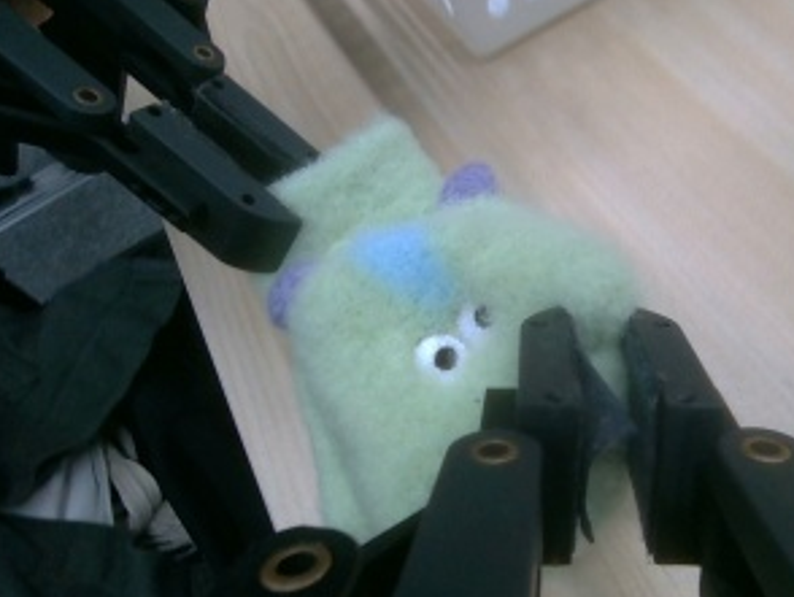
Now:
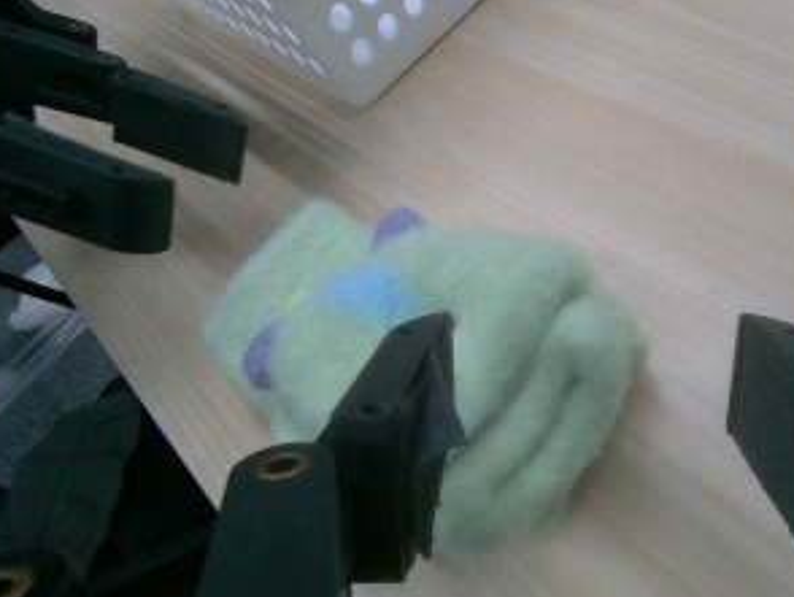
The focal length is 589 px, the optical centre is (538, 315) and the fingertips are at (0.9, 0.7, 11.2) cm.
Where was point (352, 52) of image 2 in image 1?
[489, 1]
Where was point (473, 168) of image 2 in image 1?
[577, 163]
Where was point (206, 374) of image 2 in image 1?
[245, 285]
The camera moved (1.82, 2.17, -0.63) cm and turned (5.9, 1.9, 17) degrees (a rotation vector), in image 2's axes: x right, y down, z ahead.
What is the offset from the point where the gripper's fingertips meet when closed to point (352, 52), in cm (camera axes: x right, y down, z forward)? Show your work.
In image 1: (489, 1)
Lens distortion: small
With the camera's turn undone = (489, 1) rotated by (-5.9, -1.9, -17) degrees = (395, 102)
Parallax in y = 102 - 52 = 50 px
Pixels from centre = 102 - 315 = -213 px
Depth = (focal length × move down - pixels from centre × move ahead) / parallax = (589 × 2.17 - (-213) × (-0.63)) / 50 = (1278.13 - 134.19) / 50 = 1143.94 / 50 = 22.9 cm
Right of the camera = (x - centre x) × depth / focal length = (352 - 538) × 22.9 / 589 = -7.2 cm
Down from the camera = (y - centre y) × depth / focal length = (52 - 315) × 22.9 / 589 = -10.2 cm
From the fingertips = (right, down, depth) - fingertips = (-7.2, -10.2, 22.9) - (0.9, 0.7, 11.2) = (-8.1, -10.9, 11.7) cm
Between the fingers? no
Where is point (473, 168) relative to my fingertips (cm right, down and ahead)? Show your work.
In image 1: (577, 163)
Lens distortion: small
With the camera's turn undone = (577, 163) rotated by (-5.9, -1.9, -17) degrees = (521, 224)
Parallax in y = 224 - 168 = 56 px
Pixels from centre = 224 - 315 = -91 px
Depth = (focal length × move down - pixels from centre × move ahead) / parallax = (589 × 2.17 - (-91) × (-0.63)) / 56 = (1278.13 - 57.33) / 56 = 1220.8 / 56 = 21.8 cm
Right of the camera = (x - centre x) × depth / focal length = (473 - 538) × 21.8 / 589 = -2.4 cm
Down from the camera = (y - centre y) × depth / focal length = (168 - 315) × 21.8 / 589 = -5.4 cm
From the fingertips = (right, down, depth) - fingertips = (-2.4, -5.4, 21.8) - (0.9, 0.7, 11.2) = (-3.3, -6.1, 10.6) cm
Between the fingers? no
